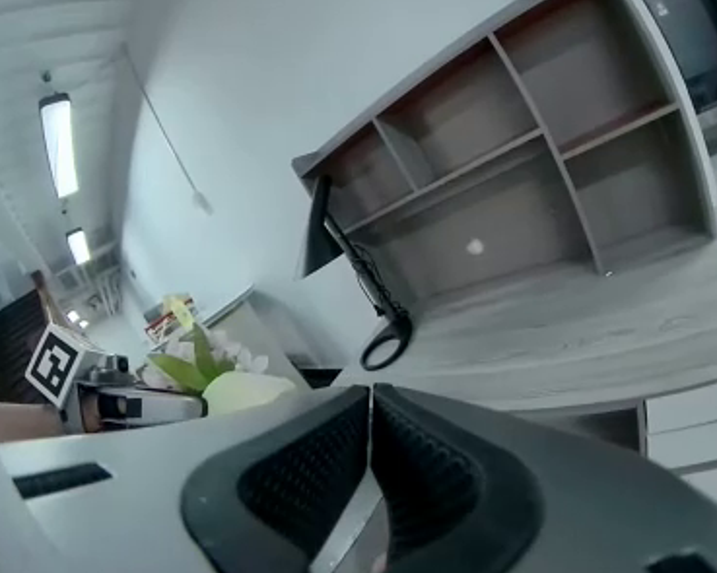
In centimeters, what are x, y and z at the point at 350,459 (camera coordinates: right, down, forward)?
(-0.3, 5.8, 9.4)

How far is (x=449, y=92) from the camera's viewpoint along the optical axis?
596mm

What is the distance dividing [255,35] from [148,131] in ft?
4.399

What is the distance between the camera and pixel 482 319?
26.72 inches

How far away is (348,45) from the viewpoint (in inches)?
26.26

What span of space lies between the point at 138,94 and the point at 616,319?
2594 millimetres

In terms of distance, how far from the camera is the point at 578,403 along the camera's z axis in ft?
1.146

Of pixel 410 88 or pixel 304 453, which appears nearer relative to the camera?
pixel 304 453

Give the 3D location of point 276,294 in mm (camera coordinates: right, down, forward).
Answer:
(-458, 49, 1630)

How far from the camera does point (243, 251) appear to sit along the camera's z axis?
1.598m

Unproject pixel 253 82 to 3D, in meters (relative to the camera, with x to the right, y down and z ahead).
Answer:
(-0.416, -0.765, 0.927)

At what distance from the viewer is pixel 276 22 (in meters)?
0.734

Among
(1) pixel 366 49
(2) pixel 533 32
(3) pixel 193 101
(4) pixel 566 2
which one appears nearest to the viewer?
(4) pixel 566 2

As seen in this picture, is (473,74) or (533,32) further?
(473,74)

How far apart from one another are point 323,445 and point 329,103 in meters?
0.957

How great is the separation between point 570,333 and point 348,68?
870 mm

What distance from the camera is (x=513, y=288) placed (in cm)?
70.6

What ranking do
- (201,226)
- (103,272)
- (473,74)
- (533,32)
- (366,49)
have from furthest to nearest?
(103,272), (201,226), (366,49), (473,74), (533,32)

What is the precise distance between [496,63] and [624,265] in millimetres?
533

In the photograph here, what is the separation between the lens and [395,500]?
90mm

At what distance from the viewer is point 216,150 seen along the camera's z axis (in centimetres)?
127.2

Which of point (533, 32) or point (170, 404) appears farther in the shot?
point (533, 32)

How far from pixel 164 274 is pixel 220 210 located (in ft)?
6.162
